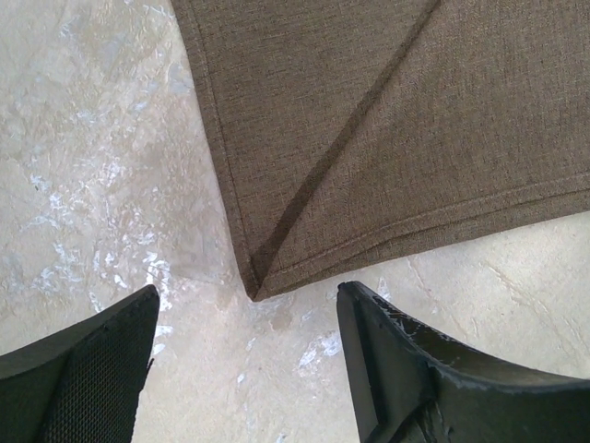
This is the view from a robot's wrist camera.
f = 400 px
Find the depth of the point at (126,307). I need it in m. 0.117 metres.
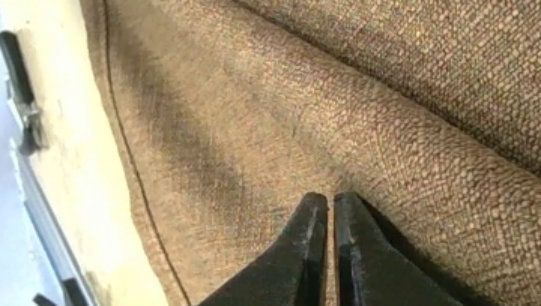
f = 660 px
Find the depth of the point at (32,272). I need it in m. 0.813 metres.
